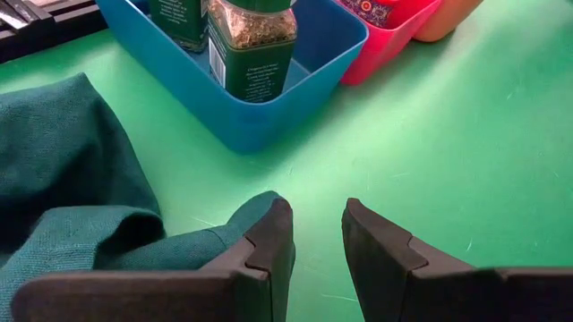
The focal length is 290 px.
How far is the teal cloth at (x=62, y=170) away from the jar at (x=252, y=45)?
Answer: about 117 mm
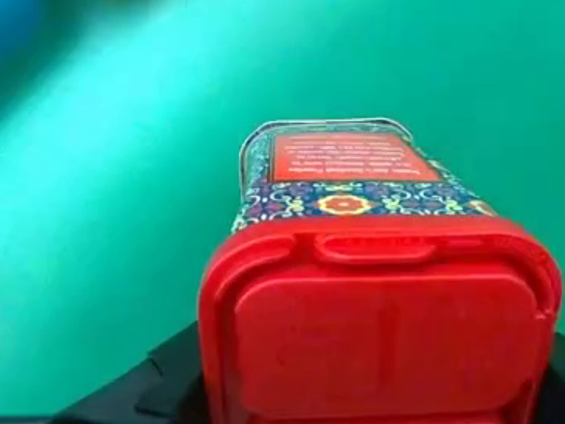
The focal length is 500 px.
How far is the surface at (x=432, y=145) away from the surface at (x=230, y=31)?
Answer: about 126 mm
